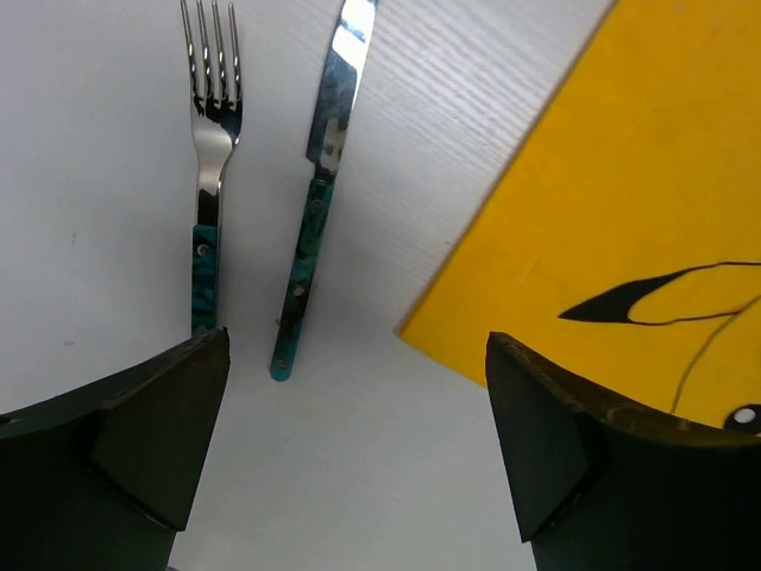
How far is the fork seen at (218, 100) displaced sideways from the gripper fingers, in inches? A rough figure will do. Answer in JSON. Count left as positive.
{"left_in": 3}
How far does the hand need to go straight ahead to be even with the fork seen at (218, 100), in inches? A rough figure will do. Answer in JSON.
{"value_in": 5}
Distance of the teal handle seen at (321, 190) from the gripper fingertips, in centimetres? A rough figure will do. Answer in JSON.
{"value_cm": 11}
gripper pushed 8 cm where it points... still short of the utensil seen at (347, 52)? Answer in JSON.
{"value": true}
